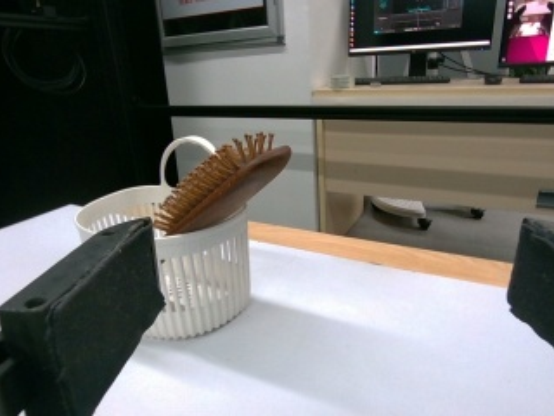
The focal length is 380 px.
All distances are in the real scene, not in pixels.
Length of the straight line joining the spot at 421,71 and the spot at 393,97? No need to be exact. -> 0.5 m.
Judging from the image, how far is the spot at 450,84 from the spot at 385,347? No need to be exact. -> 1.3 m.
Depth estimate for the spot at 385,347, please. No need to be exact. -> 0.3 m.
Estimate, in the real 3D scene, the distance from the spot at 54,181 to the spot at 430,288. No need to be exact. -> 1.5 m.
